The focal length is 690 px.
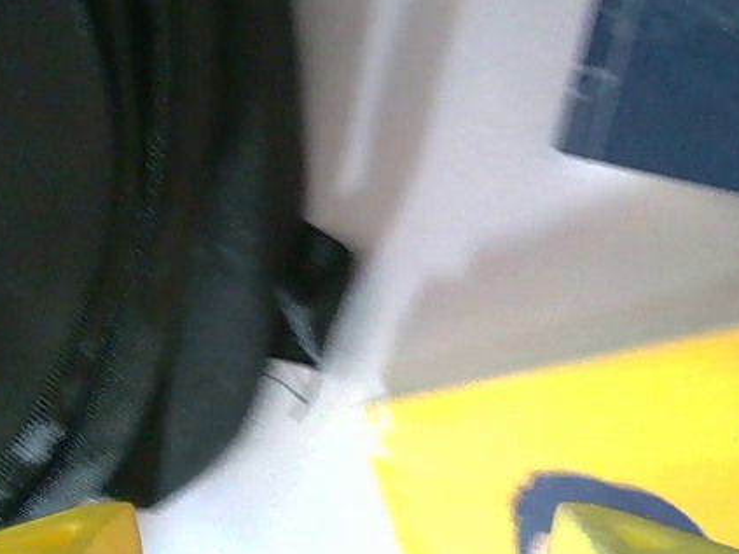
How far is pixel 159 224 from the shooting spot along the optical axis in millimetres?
182

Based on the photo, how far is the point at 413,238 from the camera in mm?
204

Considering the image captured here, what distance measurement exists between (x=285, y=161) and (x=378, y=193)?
0.097 feet

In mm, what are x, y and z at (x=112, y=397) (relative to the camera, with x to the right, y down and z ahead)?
(-74, 35, 193)

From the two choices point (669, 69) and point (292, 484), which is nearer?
point (669, 69)

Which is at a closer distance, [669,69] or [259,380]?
[669,69]

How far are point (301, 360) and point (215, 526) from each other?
0.319 feet

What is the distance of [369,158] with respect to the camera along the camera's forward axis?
208 mm

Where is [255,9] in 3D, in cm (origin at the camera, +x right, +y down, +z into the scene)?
(-3.3, -7.7, 19.7)

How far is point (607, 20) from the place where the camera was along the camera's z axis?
15.9 centimetres

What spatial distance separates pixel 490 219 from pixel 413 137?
0.03 m

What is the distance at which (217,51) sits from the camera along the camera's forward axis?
0.19 metres

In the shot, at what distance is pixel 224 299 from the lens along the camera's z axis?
213 mm

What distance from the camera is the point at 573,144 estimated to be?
0.17m

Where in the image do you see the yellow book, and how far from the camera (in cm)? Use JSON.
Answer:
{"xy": [652, 467], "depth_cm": 16.4}

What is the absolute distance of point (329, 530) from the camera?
243mm

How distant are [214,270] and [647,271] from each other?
121 millimetres
